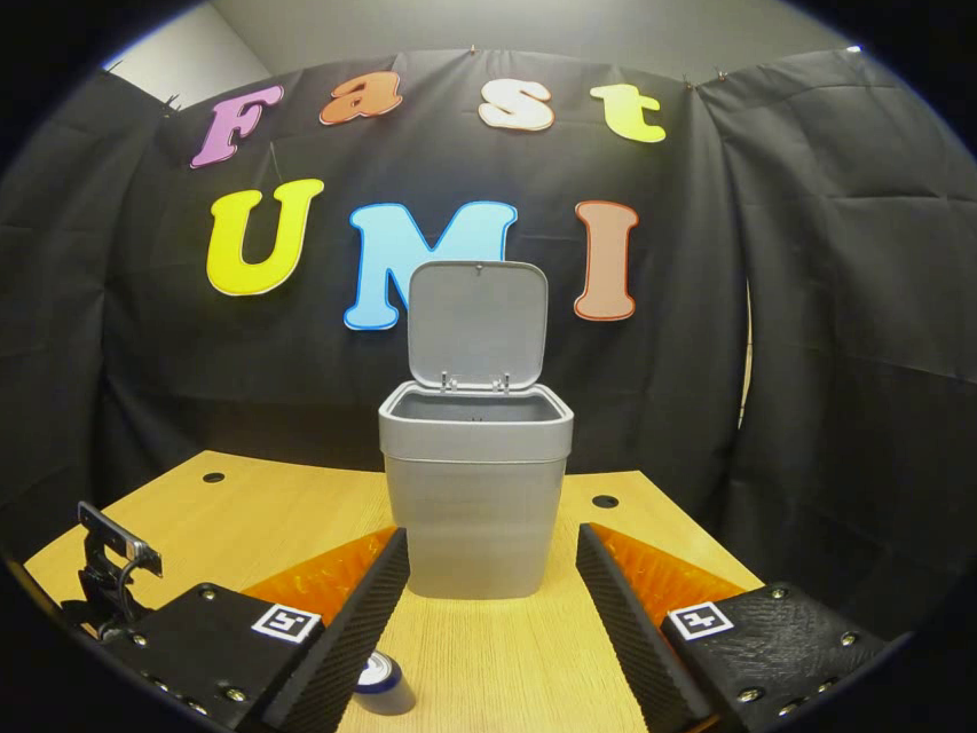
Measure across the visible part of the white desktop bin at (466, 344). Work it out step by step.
Actual size: about 19.0 cm
Edge pixels: (379, 430), (570, 430)
Size in the image = 570 - 379 = 191 px
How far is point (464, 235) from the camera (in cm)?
68.5
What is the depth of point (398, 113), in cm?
63.6
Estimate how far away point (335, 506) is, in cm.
59.4
